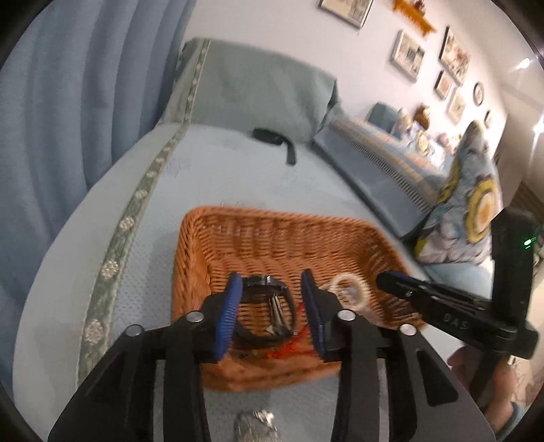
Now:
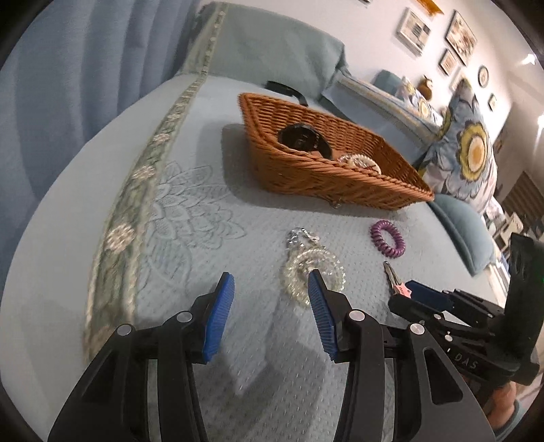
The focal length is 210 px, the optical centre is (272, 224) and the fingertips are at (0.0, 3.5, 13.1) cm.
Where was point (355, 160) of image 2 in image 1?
[339, 288]
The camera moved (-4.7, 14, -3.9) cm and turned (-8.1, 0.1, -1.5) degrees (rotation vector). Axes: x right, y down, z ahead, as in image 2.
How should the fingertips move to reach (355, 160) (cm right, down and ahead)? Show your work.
In image 1: (339, 288)
Lens distortion: too large to triangulate
Depth: about 27.9 cm
Right of the camera: about 12.2 cm
Down from the camera: about -9.3 cm
From the fingertips = (right, down, depth) - fingertips = (12.2, -9.3, 27.9) - (0.0, 3.5, 13.1) = (12.2, -12.8, 14.8) cm
Would closing now pinch that exact spot? no
